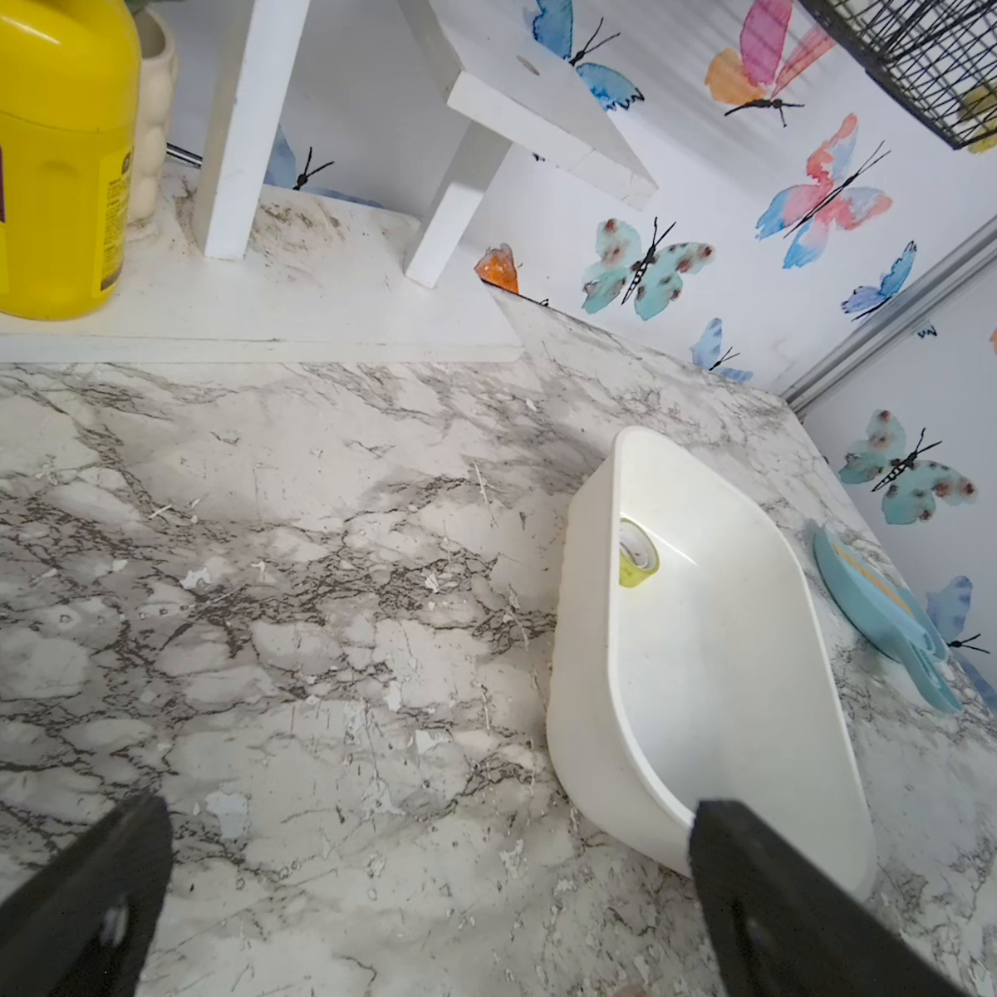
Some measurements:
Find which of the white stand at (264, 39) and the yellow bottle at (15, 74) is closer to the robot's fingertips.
The yellow bottle
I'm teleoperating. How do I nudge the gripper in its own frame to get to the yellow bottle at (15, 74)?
0.130 m left; 0.123 m up; 0.152 m forward
